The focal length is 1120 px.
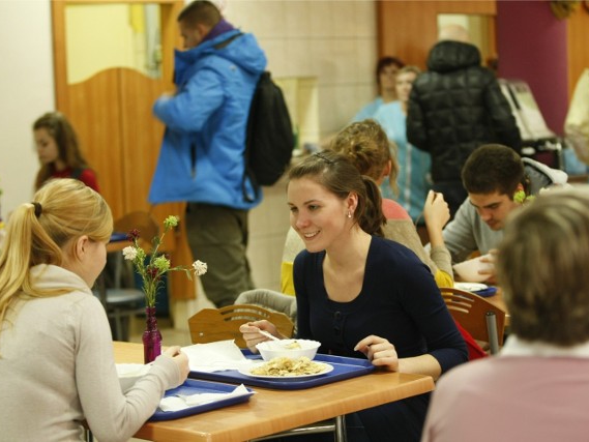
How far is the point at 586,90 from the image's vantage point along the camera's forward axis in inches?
352

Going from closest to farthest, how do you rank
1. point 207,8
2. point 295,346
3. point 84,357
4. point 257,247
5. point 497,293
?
point 84,357 → point 295,346 → point 497,293 → point 207,8 → point 257,247

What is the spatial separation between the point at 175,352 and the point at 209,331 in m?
0.81

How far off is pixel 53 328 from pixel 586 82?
7.12 meters

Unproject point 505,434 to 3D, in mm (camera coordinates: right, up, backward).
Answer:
(308, -311, -1623)

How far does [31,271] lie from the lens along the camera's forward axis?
2.79 metres

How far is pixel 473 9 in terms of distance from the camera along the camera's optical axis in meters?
9.30

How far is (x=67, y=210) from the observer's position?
2.85 meters

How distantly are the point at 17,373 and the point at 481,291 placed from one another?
2210mm

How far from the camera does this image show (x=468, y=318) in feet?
12.6

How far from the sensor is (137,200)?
7688 millimetres

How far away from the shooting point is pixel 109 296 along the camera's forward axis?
661 cm

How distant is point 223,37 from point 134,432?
4140mm

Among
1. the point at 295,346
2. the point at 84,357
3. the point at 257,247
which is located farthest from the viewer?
the point at 257,247

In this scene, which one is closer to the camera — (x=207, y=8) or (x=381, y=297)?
(x=381, y=297)

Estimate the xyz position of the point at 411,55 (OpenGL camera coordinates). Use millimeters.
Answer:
(919, 1301, -8756)

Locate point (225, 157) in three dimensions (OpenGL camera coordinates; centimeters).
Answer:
(-41, 37, -657)

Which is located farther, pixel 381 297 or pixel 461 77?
pixel 461 77

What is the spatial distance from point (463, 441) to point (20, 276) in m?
1.45

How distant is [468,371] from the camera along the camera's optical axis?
1671 millimetres

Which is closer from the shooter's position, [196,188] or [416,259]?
[416,259]

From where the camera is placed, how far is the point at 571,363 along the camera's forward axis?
160 cm

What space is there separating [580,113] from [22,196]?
443 cm
